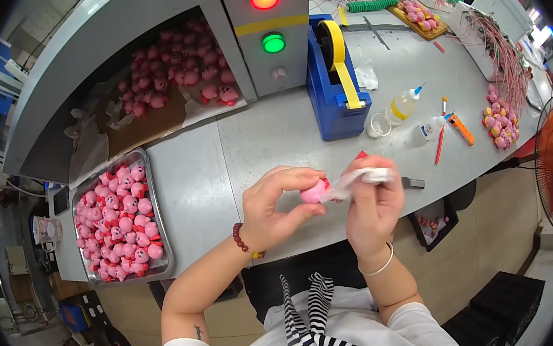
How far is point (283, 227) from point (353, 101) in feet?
0.560

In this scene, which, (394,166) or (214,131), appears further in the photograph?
(214,131)

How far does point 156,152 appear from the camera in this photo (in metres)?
0.346

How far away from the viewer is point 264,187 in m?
0.196

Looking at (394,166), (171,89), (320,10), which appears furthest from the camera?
(320,10)

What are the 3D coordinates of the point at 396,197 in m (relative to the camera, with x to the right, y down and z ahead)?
(0.120, 0.023, 0.177)

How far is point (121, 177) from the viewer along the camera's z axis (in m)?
0.316

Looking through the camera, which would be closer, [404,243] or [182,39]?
[182,39]

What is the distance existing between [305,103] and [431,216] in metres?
1.131

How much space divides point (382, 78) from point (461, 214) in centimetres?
113.9

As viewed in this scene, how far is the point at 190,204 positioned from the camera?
323mm

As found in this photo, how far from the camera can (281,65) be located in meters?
0.272

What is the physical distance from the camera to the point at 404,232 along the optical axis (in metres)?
0.949

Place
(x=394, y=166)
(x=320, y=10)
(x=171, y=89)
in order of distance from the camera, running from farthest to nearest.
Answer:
(x=320, y=10), (x=171, y=89), (x=394, y=166)

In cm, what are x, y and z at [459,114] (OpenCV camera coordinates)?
(41.1, -13.7, 30.2)

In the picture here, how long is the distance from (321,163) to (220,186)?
168mm

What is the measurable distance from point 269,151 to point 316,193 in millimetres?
150

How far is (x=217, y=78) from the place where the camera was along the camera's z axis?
1.079 feet

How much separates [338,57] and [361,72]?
0.136 m

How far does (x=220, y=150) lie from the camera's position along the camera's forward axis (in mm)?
338

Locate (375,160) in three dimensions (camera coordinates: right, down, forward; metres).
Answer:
(0.093, -0.013, 0.177)

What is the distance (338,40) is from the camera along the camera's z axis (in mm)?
220

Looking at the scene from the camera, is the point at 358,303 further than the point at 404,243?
No
